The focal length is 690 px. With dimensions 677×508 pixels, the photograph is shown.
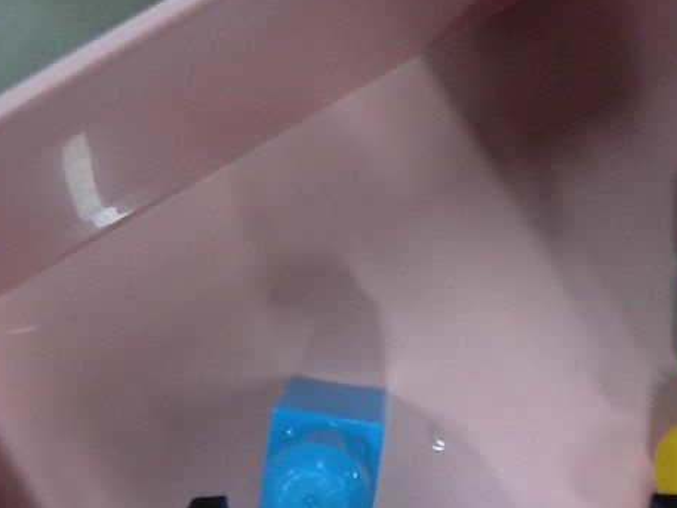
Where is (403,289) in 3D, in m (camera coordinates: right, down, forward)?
(0.022, 0.012, 0.226)

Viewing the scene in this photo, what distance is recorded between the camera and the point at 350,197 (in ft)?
0.742

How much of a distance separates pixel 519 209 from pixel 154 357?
130 mm

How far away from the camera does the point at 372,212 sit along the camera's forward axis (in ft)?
0.741

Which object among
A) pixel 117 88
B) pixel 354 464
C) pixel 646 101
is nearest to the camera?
pixel 117 88

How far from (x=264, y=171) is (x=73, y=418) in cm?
10.4

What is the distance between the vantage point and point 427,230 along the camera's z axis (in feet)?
0.738

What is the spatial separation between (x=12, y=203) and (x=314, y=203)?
93mm

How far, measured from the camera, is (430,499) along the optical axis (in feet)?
0.750

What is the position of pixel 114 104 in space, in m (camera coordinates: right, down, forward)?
(-0.044, -0.030, 0.141)

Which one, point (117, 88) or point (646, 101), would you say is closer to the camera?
point (117, 88)

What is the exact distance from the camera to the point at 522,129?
8.72 inches

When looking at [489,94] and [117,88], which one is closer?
[117,88]

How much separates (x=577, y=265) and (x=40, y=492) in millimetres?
194

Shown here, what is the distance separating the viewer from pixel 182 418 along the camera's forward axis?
23.3 cm

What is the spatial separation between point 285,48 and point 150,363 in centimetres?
12.2

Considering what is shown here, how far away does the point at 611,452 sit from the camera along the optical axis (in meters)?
0.224

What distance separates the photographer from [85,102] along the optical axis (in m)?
0.133

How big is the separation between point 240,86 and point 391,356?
0.104 m

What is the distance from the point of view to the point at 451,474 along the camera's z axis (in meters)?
0.228

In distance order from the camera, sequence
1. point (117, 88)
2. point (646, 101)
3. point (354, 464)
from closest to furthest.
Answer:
point (117, 88) → point (354, 464) → point (646, 101)

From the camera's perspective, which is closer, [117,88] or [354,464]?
[117,88]

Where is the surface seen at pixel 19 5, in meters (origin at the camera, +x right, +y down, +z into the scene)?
(-0.103, -0.081, 0.232)
